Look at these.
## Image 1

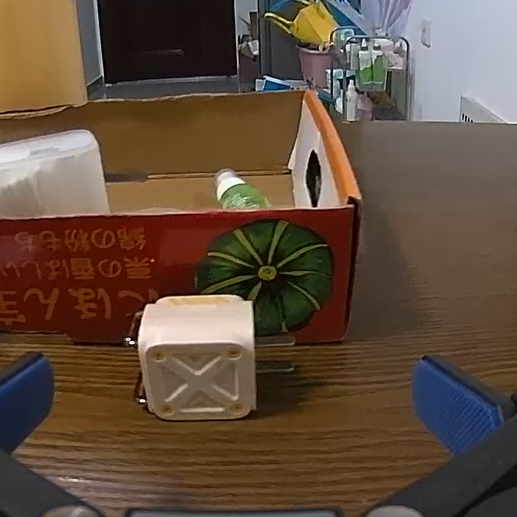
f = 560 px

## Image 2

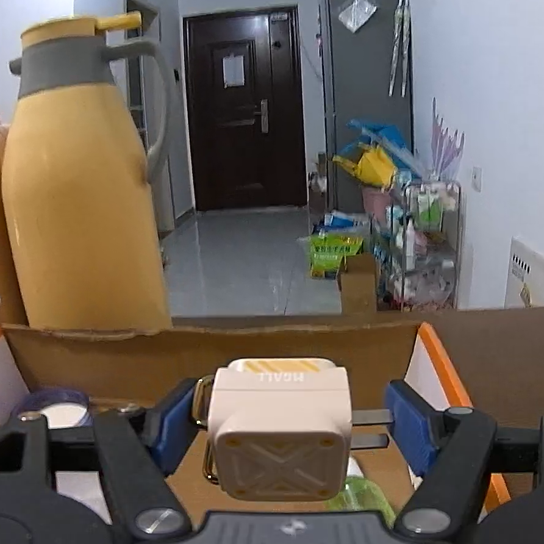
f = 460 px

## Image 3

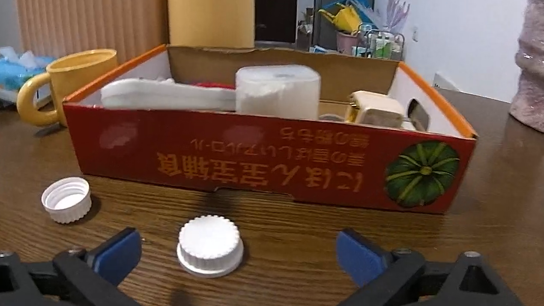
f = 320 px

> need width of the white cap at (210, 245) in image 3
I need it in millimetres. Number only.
41
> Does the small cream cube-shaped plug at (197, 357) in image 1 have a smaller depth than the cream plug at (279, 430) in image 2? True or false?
false
